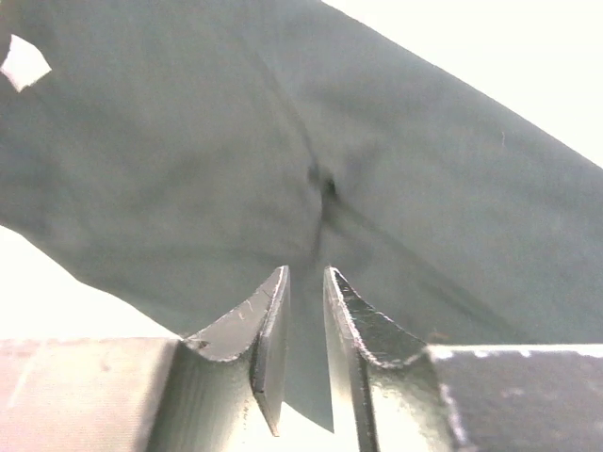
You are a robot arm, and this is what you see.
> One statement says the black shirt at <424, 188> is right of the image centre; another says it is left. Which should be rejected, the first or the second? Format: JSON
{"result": "the second"}
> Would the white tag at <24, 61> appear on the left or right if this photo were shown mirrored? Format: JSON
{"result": "right"}
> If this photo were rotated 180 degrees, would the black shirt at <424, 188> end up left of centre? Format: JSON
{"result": "yes"}
